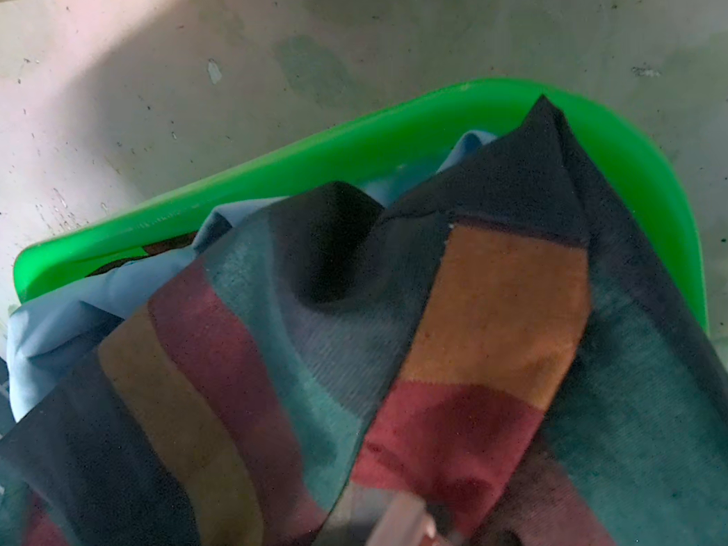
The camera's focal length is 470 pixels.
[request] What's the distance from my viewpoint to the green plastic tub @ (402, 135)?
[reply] It's roughly 0.152 m from the lens.
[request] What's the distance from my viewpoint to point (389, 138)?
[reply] It's roughly 0.154 m from the lens.
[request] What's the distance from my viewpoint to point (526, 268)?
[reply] It's roughly 0.094 m from the lens.
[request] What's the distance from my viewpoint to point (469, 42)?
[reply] It's roughly 0.214 m from the lens.
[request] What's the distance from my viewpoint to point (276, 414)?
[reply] It's roughly 0.124 m from the lens.
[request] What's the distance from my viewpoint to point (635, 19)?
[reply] It's roughly 0.181 m from the lens.
